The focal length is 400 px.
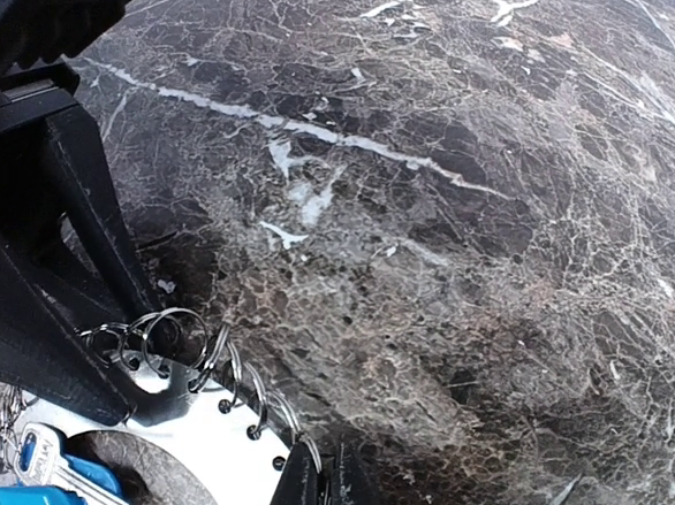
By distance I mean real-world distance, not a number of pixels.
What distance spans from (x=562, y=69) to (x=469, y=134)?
0.245 ft

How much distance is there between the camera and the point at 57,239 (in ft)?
0.386

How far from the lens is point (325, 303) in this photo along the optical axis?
0.122 m

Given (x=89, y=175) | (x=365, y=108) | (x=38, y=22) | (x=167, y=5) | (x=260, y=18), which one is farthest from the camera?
(x=167, y=5)

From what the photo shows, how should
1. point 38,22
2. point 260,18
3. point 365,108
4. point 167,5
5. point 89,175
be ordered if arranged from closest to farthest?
point 38,22 < point 89,175 < point 365,108 < point 260,18 < point 167,5

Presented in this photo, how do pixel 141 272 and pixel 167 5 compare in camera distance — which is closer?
pixel 141 272

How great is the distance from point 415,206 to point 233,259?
0.214 feet

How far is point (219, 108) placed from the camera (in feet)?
0.550

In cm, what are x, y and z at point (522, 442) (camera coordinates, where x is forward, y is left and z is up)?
(9.7, -5.4, -5.4)

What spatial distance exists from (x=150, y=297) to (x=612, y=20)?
289mm

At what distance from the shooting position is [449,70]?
0.163m

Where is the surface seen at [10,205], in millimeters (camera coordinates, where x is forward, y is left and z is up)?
(98, 107, 16)

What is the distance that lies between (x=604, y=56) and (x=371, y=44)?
0.128 m

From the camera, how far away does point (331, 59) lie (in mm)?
174

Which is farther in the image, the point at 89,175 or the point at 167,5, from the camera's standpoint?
the point at 167,5

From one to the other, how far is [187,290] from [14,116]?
0.081 metres

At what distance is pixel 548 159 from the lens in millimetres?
137

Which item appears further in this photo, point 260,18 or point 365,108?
point 260,18

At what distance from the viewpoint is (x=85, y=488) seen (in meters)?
0.092

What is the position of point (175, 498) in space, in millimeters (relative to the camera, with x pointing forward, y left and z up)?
(99, 50, -76)

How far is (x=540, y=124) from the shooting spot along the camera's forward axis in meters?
0.145

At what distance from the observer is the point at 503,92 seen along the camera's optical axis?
0.154 m

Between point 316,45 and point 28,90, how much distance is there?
136mm
